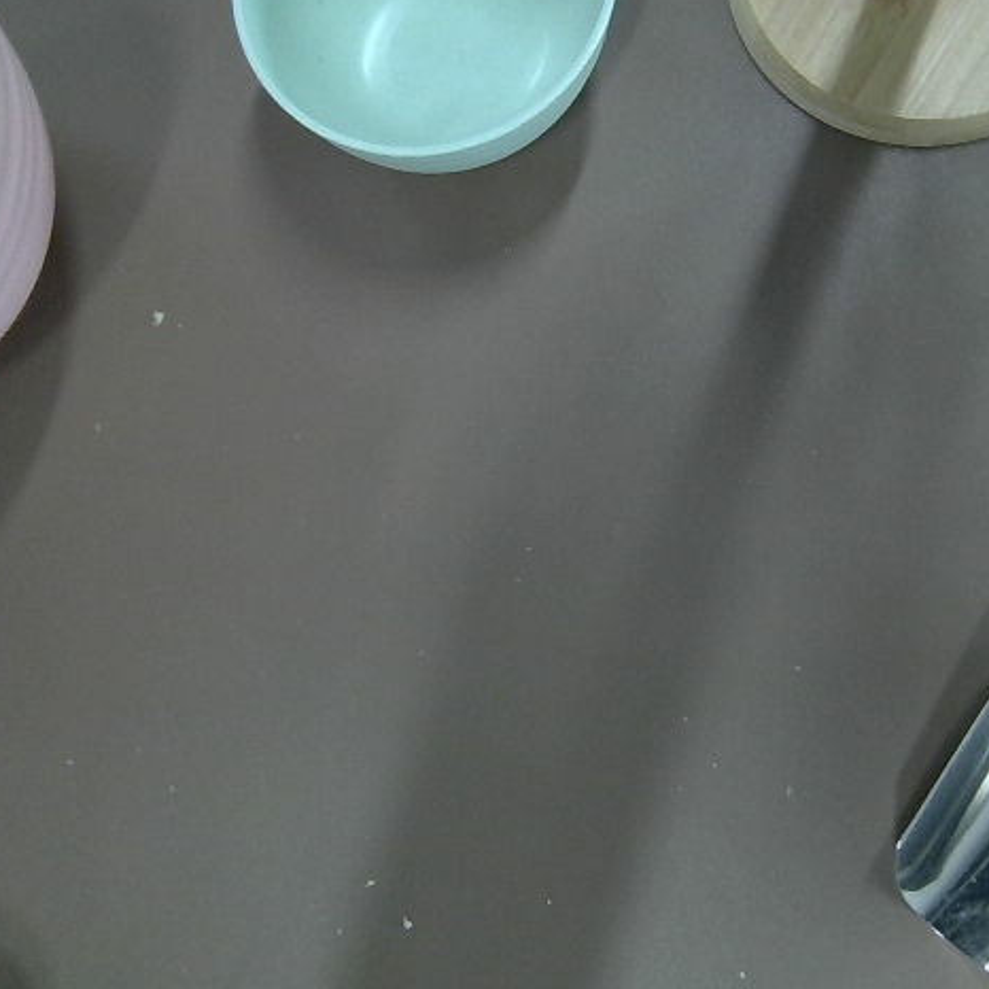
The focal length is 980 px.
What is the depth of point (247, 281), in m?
0.385
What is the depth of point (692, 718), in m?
0.349
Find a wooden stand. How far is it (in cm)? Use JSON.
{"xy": [898, 56], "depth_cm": 36.2}
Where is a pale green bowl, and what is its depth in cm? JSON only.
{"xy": [427, 71], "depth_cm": 38.4}
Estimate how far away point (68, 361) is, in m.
0.388
